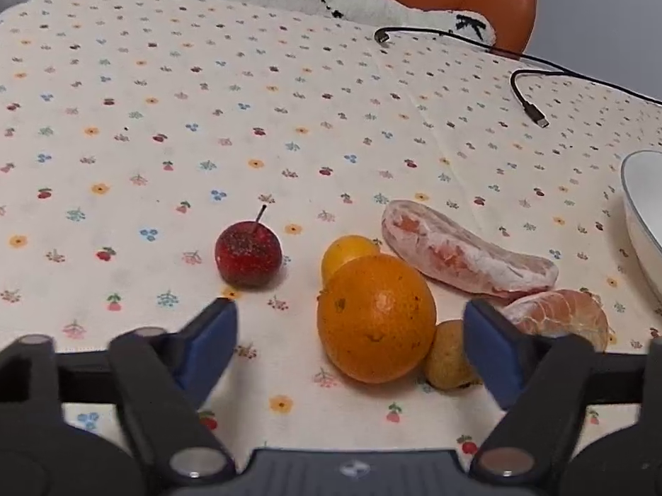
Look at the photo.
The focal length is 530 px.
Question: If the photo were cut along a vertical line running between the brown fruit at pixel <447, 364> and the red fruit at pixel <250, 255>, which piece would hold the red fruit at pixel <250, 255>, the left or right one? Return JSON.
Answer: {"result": "left"}

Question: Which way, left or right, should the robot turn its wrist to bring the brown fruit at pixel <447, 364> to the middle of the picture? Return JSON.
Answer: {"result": "right"}

